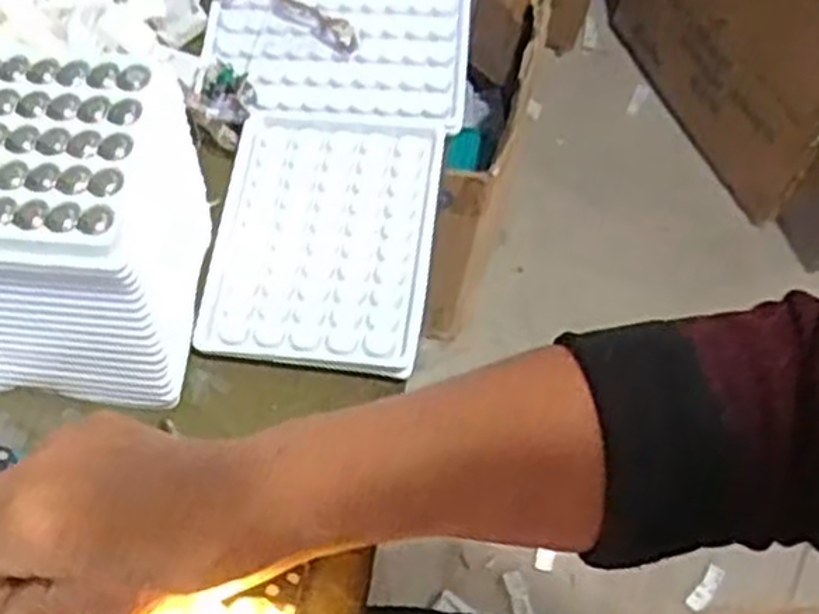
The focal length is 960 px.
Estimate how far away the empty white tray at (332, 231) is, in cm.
42.9
